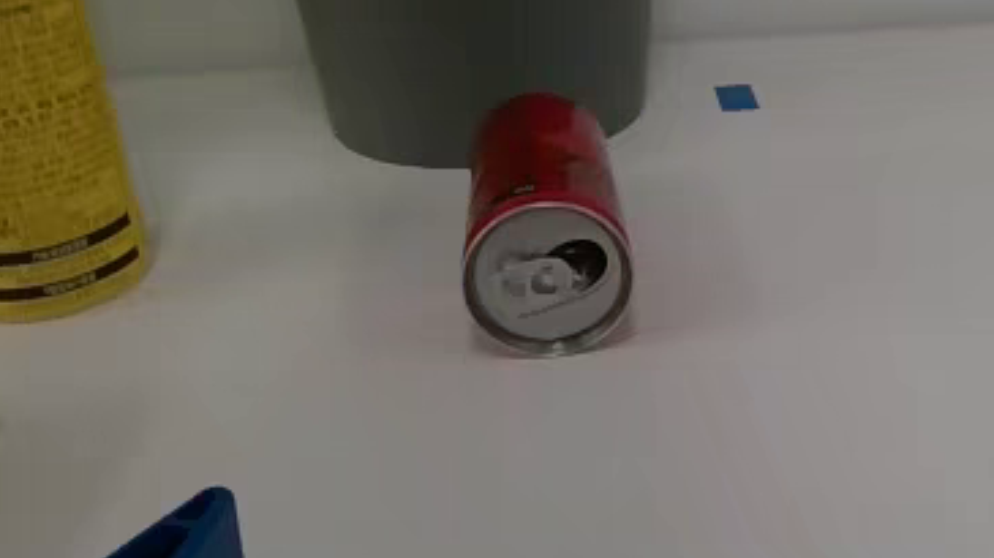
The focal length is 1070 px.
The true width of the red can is 4.8 cm.
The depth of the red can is 32.0 cm.
